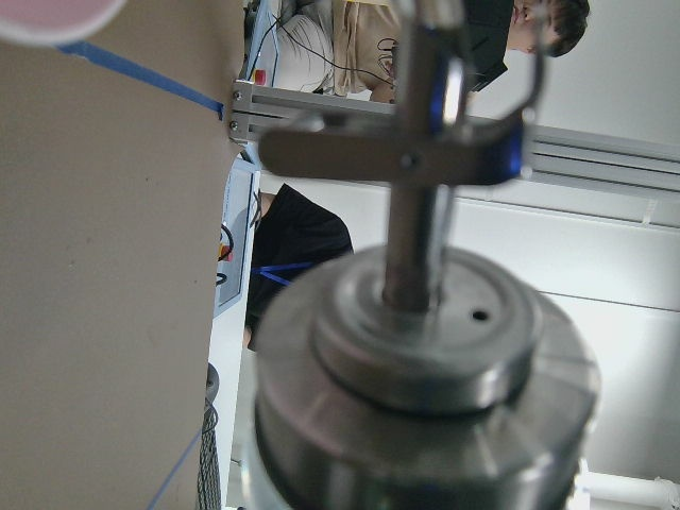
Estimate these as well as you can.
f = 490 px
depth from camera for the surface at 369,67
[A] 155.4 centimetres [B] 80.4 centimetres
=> A
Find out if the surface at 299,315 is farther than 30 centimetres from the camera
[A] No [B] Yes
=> A
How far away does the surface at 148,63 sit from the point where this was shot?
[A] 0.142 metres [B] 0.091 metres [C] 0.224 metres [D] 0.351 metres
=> D
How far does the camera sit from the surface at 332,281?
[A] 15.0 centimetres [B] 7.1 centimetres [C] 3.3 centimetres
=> A
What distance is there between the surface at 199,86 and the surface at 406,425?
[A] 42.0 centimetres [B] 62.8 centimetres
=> A
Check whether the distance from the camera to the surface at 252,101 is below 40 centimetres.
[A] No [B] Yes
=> A
